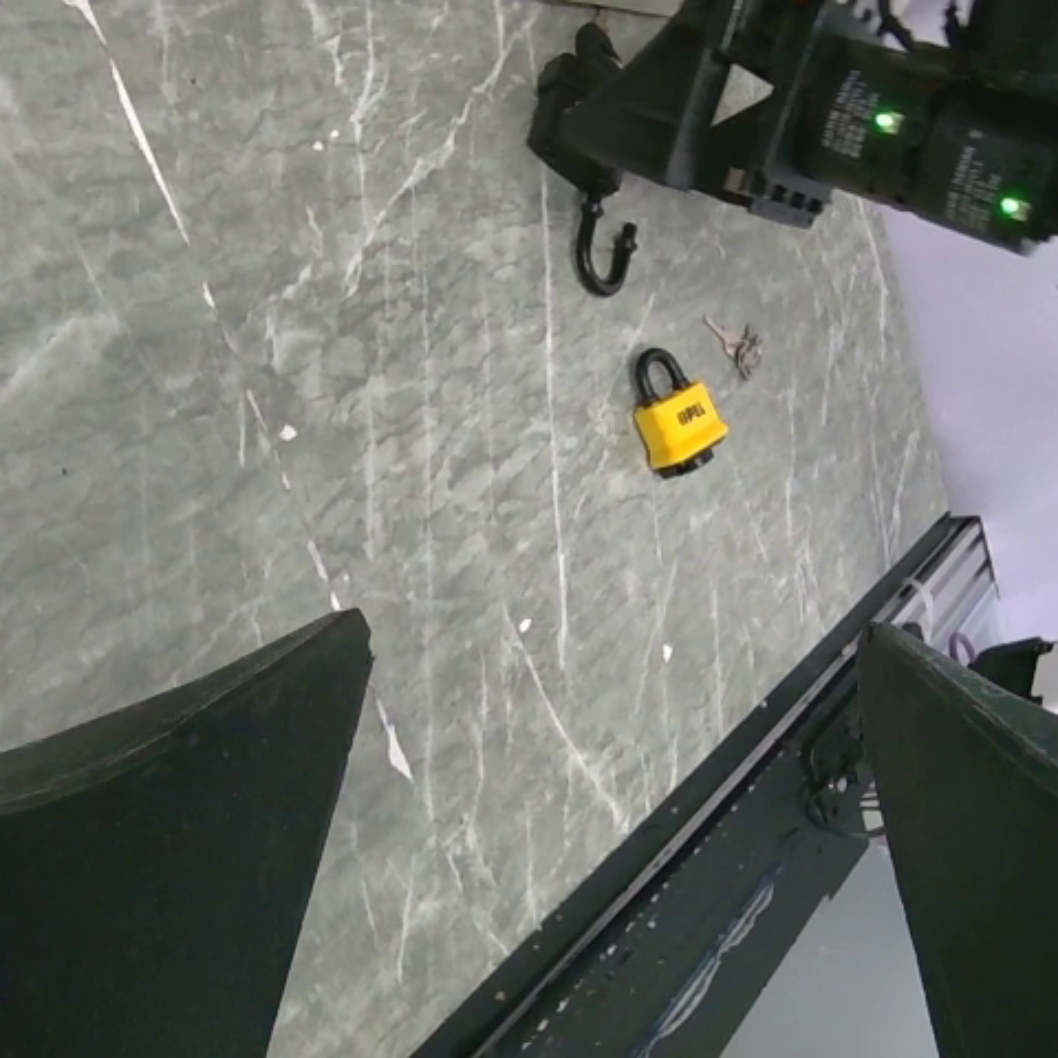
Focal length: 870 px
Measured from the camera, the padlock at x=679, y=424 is 0.48m away.
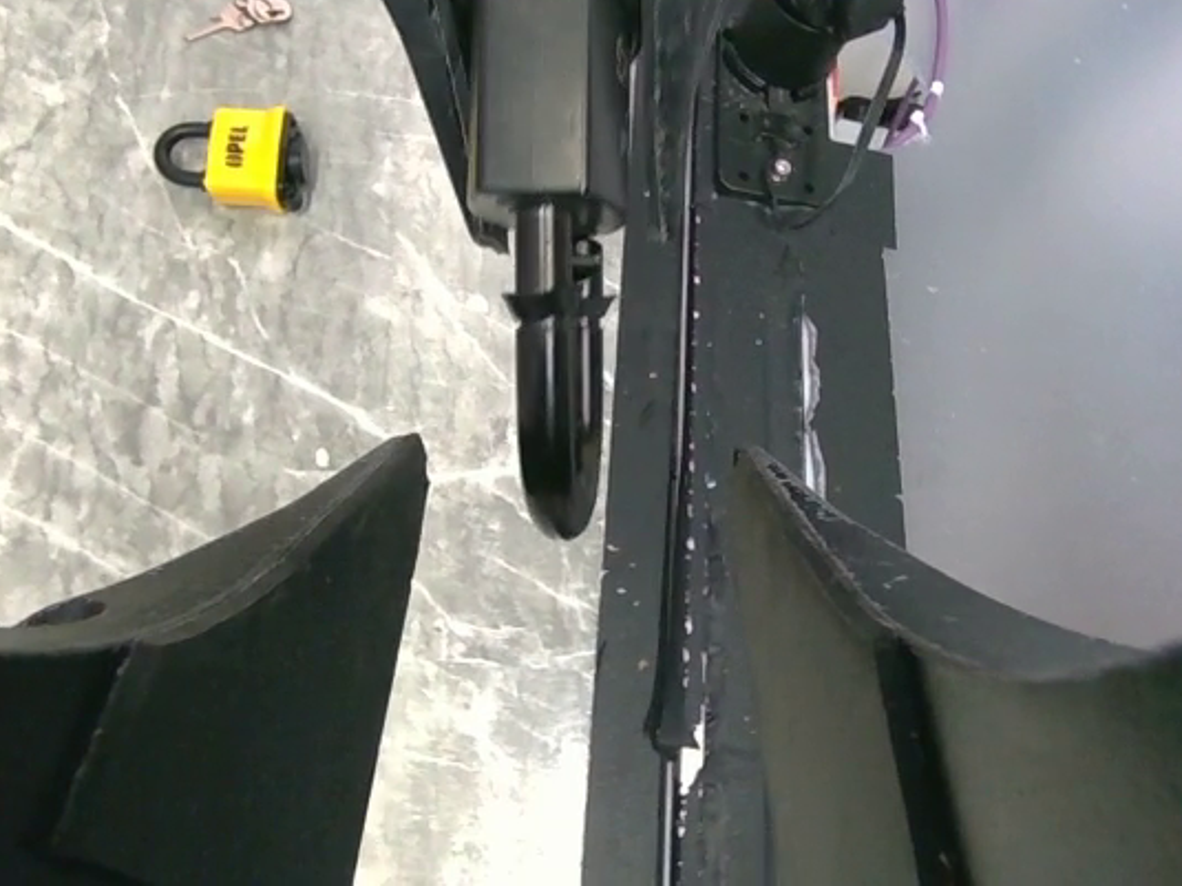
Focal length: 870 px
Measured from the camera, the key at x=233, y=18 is 0.46m away.
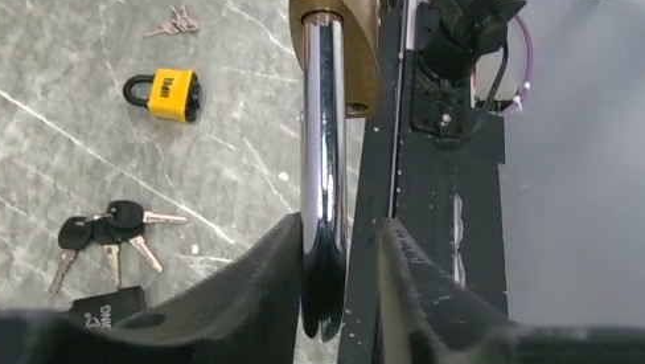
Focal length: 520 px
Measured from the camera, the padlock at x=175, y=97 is 0.47m away.
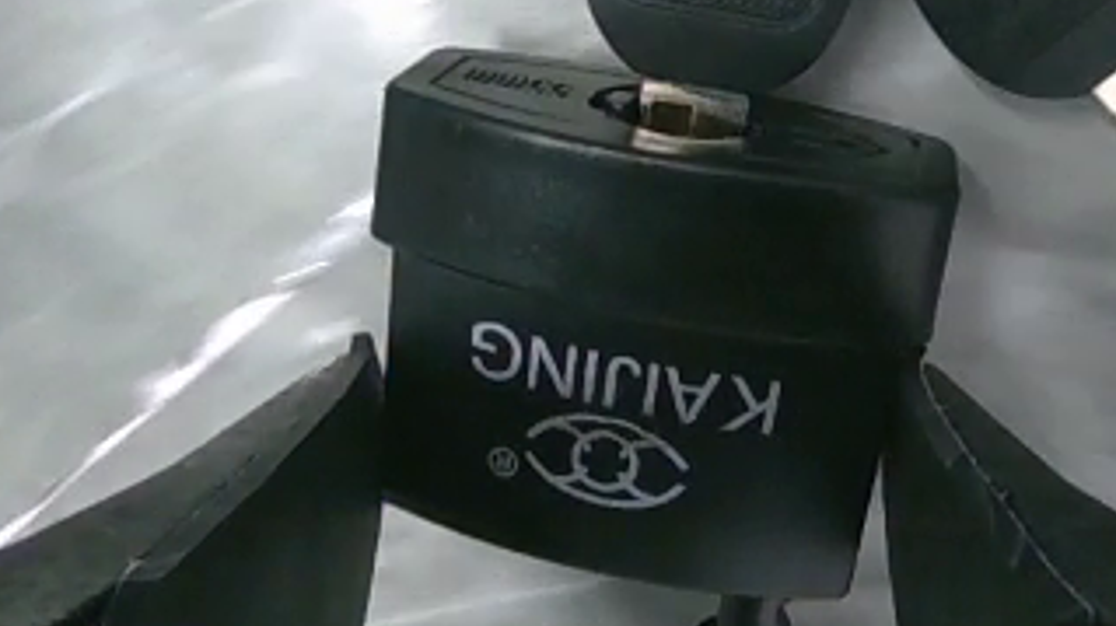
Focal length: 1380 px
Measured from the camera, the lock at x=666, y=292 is 0.13m away.
